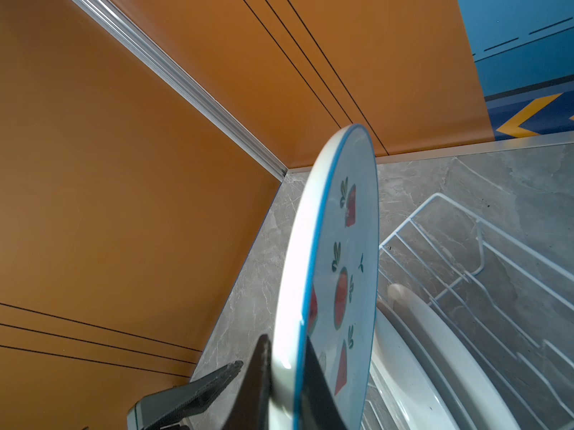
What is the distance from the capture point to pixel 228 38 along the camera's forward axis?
496 mm

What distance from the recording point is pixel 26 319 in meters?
0.522

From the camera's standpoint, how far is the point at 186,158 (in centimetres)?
70.5

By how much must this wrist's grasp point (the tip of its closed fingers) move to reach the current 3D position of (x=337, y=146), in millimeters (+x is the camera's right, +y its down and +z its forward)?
(24, -75, 7)

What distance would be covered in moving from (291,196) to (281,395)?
0.705 metres

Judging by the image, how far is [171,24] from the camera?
53.1 cm

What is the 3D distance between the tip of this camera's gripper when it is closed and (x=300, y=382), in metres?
0.026

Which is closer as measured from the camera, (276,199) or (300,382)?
(300,382)

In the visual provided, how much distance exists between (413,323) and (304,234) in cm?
21.9

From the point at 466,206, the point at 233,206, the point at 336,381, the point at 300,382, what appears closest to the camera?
the point at 300,382

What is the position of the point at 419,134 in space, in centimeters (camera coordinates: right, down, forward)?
(27.7, -15.9, 50.4)

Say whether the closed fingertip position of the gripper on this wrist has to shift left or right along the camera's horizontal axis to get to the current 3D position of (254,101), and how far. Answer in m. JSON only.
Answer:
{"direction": "left", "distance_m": 0.085}

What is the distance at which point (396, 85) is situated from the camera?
0.431m

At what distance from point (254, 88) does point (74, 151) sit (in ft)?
1.455

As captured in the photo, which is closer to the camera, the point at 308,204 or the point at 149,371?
the point at 308,204

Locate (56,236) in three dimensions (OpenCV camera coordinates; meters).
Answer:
(-0.524, 0.046, 0.542)

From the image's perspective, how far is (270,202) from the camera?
90.3 centimetres

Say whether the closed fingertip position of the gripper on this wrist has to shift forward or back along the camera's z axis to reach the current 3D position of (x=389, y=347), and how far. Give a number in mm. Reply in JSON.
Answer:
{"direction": "forward", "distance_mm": 127}

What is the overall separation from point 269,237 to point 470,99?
0.555 metres

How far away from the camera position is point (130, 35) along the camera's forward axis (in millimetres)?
582

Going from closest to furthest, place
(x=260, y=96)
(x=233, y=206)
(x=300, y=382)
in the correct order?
(x=300, y=382), (x=260, y=96), (x=233, y=206)

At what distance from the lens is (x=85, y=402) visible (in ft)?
1.958

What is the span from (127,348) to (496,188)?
2.897ft

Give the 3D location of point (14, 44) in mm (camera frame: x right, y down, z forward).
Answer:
(-562, -329, 479)

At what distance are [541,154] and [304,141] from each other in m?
0.490

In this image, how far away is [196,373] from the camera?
2.236 feet

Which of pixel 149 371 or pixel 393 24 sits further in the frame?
pixel 149 371
